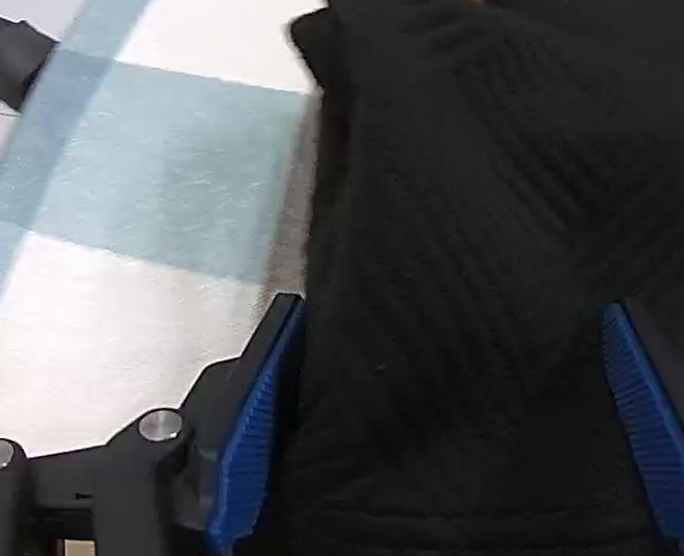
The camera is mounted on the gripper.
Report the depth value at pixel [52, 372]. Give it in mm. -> Around 147 mm
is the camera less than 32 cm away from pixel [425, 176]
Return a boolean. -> True
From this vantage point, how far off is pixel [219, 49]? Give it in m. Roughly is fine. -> Around 0.21 m
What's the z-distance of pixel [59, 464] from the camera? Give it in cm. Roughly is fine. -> Around 8 cm
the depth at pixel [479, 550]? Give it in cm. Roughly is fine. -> Around 11 cm
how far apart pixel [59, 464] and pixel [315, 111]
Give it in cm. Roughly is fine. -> Around 15 cm
